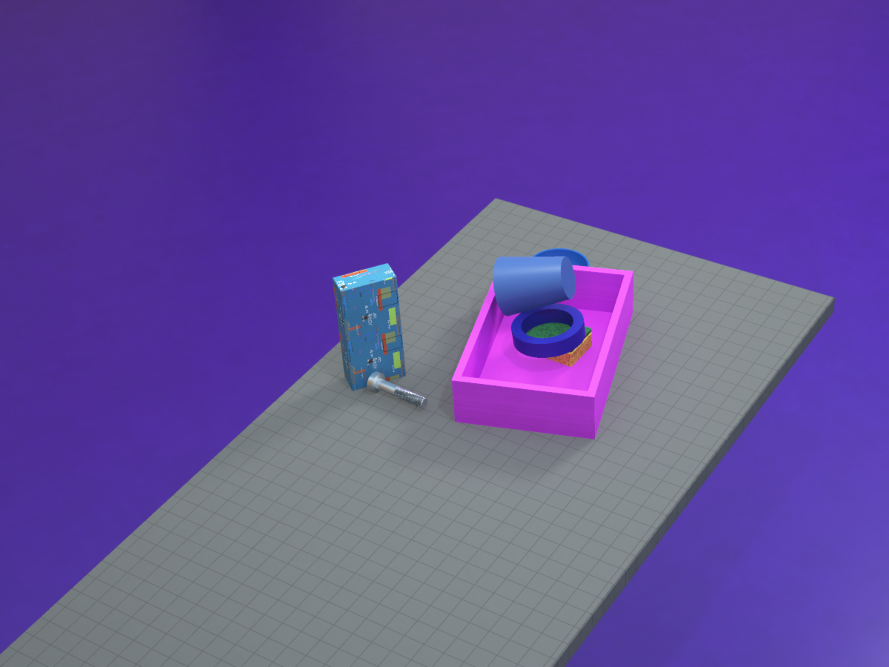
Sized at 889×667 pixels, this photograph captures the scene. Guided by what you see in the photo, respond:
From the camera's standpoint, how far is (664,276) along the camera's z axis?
2698 millimetres

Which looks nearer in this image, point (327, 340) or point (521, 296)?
point (521, 296)

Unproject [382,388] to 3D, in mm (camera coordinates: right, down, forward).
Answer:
(-89, 79, 2494)

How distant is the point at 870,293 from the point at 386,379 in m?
1.518

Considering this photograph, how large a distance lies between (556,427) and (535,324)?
0.670 ft

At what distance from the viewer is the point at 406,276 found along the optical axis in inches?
151.01

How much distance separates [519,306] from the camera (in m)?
2.511

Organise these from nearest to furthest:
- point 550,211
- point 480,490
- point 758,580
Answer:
point 480,490 → point 758,580 → point 550,211

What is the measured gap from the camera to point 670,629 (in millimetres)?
2955

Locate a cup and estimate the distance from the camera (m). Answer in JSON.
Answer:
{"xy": [532, 282], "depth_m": 2.489}

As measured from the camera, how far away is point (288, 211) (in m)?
4.075

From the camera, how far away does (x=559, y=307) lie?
2.541 meters

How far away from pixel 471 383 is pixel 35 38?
113.45 inches

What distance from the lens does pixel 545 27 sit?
4.731m

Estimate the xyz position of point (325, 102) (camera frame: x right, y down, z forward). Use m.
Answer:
(-0.306, -0.593, 4.477)

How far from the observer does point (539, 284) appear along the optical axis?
2486 mm

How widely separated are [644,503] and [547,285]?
14.49 inches

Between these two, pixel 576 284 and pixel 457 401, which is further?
pixel 576 284
